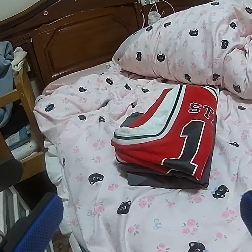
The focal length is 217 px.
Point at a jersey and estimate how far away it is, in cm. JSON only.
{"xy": [170, 137], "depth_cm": 40.1}
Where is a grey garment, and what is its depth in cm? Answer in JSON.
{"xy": [167, 181], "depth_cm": 37.8}
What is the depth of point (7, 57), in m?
0.869
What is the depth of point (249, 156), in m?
0.406
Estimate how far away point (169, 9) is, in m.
1.362
